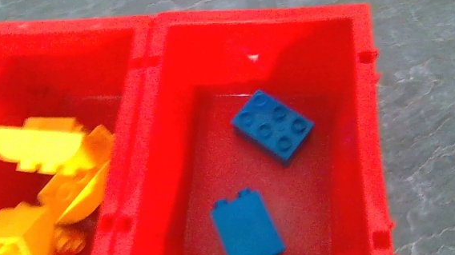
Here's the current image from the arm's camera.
> If this photo were mirrored left-to-right, would the curved yellow plastic brick at (11, 249) appear on the left or right of the blue lego at (266, 121)?
right
> If I poke the left side of the curved yellow plastic brick at (11, 249), as seen in the image, does it move closer to the blue lego at (266, 121)?
yes
> Treating the picture as a map oriented with south at the top, which is further south: the blue lego at (266, 121) or the curved yellow plastic brick at (11, 249)?
the blue lego
